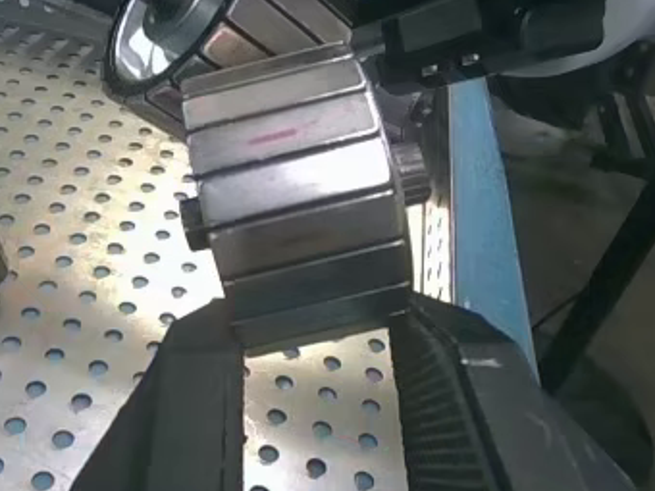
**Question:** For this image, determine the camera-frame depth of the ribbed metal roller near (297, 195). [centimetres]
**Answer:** ~9.3 centimetres

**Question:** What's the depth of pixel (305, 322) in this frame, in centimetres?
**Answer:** ~9.8 centimetres

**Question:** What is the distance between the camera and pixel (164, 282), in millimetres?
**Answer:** ~265 millimetres

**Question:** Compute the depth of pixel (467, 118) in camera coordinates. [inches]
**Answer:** ~15.0 inches

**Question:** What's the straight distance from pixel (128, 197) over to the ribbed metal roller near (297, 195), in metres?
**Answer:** ~0.219 metres

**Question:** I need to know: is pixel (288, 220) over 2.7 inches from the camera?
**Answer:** yes

